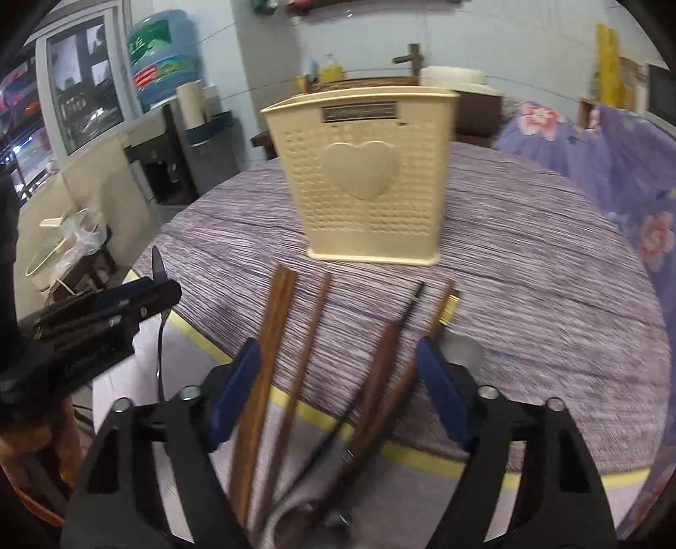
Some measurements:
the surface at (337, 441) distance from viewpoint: 14 cm.
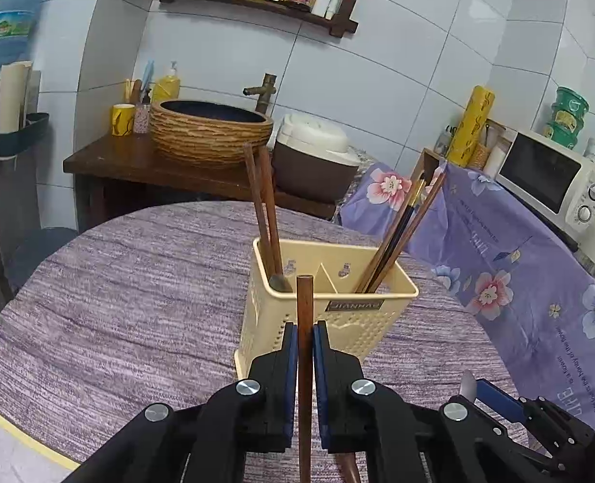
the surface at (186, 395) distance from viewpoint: 25 cm.
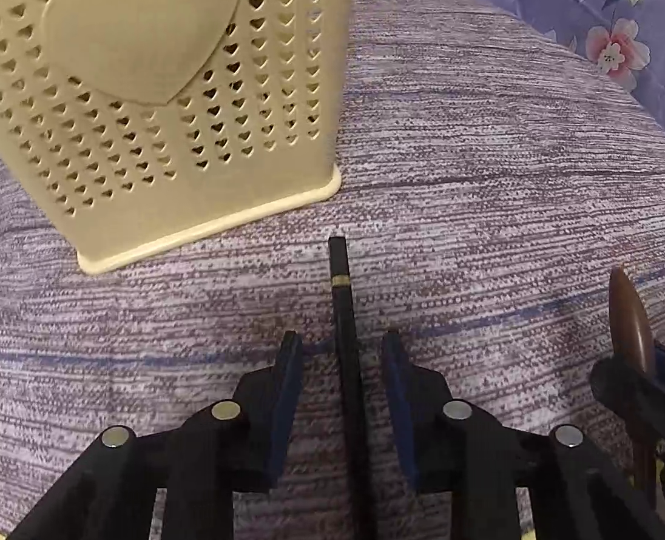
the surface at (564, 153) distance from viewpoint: 19 cm.
